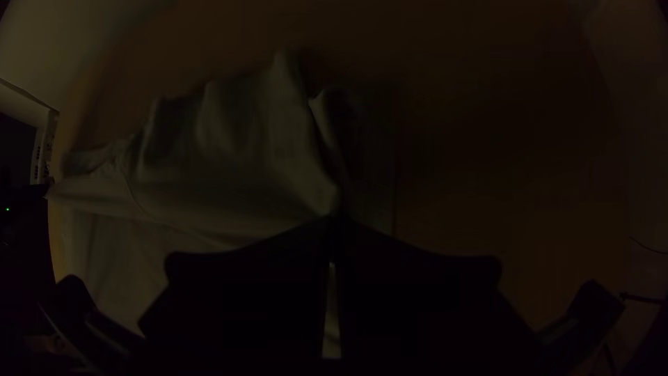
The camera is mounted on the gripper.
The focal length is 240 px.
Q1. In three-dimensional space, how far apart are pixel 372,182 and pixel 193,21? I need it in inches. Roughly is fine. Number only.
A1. 12

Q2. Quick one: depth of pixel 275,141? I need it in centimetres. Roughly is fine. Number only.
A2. 15

